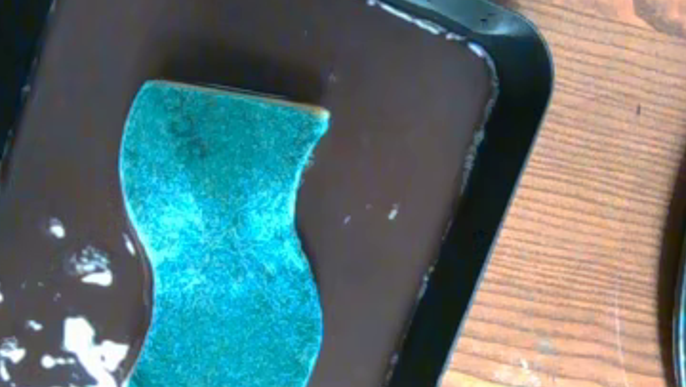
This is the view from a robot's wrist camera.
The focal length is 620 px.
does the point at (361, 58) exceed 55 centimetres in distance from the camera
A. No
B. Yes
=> A
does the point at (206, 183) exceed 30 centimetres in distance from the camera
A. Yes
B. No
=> B
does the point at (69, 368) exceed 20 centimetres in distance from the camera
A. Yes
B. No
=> A
